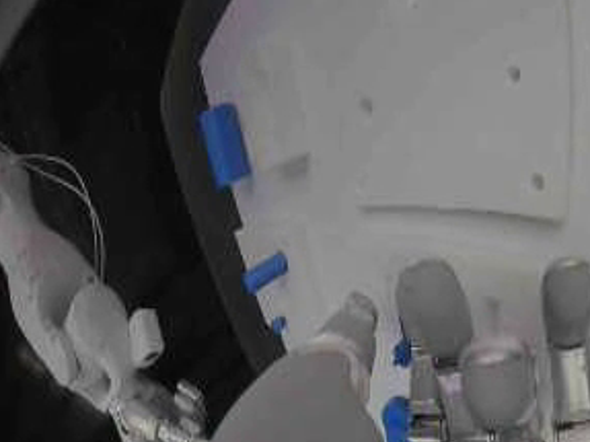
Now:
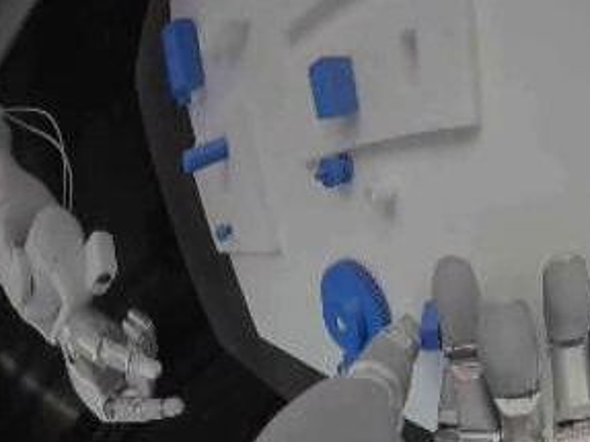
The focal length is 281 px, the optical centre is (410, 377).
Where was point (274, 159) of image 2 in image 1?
[337, 293]
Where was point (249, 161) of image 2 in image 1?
[310, 286]
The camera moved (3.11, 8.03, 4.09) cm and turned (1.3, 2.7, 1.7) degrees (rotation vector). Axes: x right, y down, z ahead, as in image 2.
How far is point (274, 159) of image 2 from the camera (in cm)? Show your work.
Match in image 1: (337, 293)
Lens distortion: too large to triangulate
Depth by eye ≈ 16.5 cm
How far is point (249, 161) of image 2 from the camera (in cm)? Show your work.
Match in image 1: (310, 286)
Lens distortion: too large to triangulate
Depth by eye ≈ 16.9 cm
